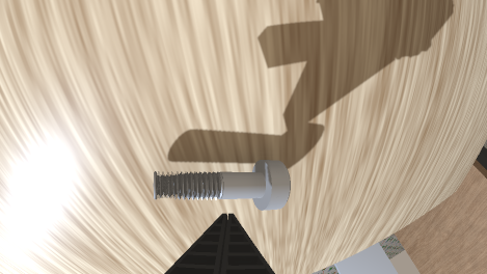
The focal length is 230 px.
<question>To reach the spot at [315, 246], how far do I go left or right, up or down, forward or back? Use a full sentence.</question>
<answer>Seen from the gripper's frame, the fingertips reach the spot at [315, 246] by moving 0.098 m to the right, 0.129 m down and 0.108 m forward.</answer>
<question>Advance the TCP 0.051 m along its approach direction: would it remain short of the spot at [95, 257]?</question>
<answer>no</answer>
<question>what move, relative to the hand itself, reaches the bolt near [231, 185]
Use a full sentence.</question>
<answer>The displacement from the fingertips to the bolt near [231, 185] in the end-effector frame is 0.001 m to the right, 0.015 m up and 0.017 m forward.</answer>
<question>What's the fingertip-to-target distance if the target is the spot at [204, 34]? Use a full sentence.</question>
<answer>The straight-line distance between the gripper tips and the spot at [204, 34] is 0.092 m.</answer>
